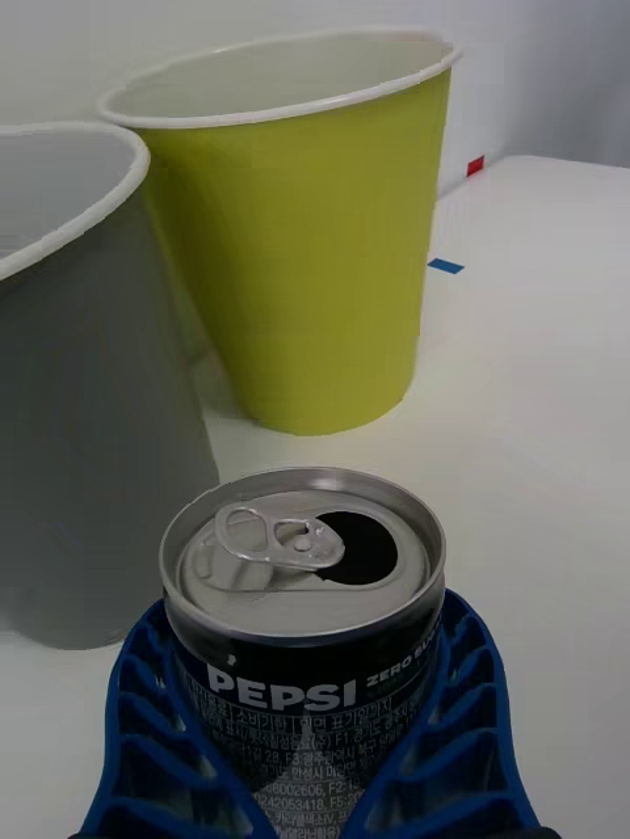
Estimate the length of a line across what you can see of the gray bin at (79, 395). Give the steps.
Actual span: about 27.1 cm
Edges: (108, 126), (108, 641)
Apparent span = 641 - 126 = 515 px
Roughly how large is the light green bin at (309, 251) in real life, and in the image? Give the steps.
Actual span: about 26.1 cm
Edges: (259, 40), (414, 367)
Apparent span = sqrt((414 - 259)^2 + (367 - 40)^2) = 362 px
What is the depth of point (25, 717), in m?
0.277
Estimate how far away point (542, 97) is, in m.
0.740
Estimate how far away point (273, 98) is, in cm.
37.5
